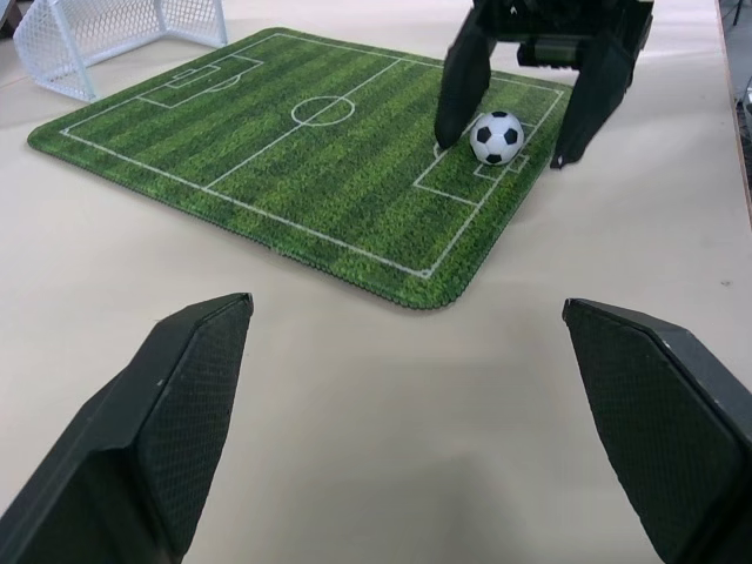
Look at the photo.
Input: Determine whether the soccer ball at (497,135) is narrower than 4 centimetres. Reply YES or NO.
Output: YES
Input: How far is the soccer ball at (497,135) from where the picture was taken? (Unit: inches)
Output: Somewhere near 7.6 inches.
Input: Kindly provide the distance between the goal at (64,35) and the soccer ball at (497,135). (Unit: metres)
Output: About 0.220 metres, straight-line.
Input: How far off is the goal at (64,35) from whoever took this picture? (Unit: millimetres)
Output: 229 millimetres.
